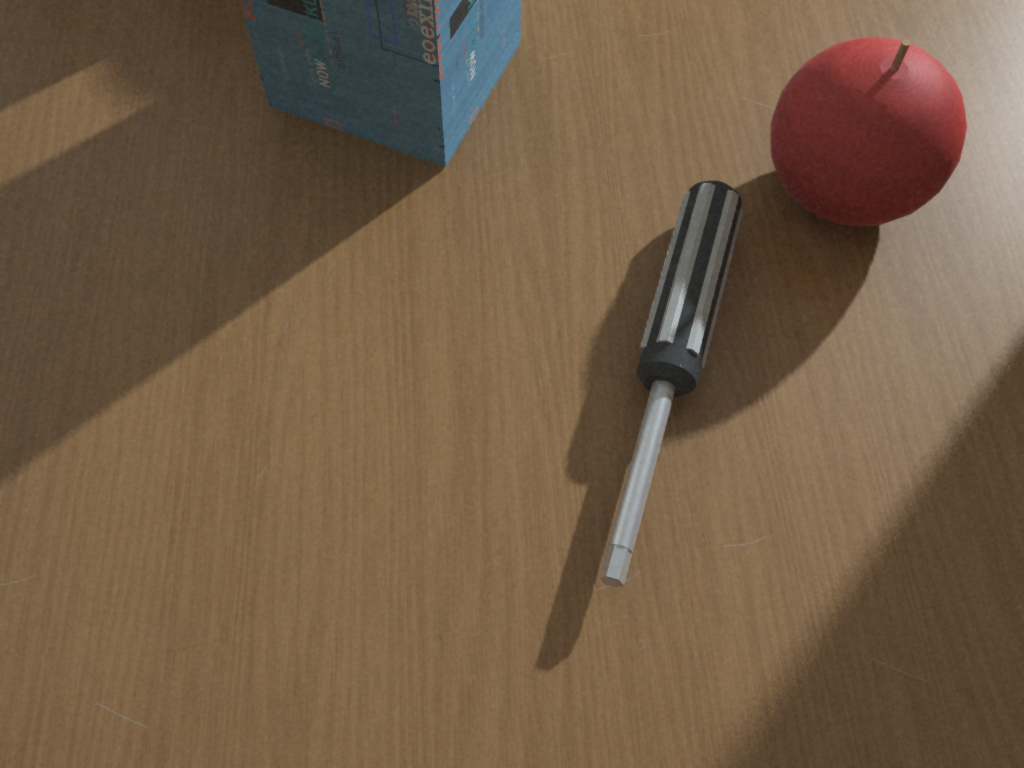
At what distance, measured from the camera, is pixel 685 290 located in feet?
1.027

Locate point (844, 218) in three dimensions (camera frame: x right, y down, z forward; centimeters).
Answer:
(10.8, -5.4, 32.9)

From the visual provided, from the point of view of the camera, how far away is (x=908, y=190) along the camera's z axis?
314 mm

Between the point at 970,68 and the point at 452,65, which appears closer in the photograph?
the point at 452,65

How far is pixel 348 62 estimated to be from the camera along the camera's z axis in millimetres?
335

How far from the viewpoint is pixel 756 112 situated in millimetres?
376

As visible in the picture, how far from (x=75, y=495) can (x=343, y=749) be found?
0.111m

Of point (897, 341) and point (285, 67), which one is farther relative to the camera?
point (285, 67)

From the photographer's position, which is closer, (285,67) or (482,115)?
(285,67)

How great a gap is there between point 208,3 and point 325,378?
181mm

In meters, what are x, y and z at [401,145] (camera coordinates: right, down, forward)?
(-0.039, -0.085, 0.360)

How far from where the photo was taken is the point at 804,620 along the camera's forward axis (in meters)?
0.283

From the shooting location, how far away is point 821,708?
271 millimetres

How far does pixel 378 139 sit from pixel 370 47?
1.71 inches

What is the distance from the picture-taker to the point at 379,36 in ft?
1.045

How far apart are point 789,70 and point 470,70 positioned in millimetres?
127

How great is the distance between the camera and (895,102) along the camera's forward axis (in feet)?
0.999

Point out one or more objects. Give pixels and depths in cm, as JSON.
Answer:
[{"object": "screwdriver", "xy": [675, 343], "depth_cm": 30.4}]
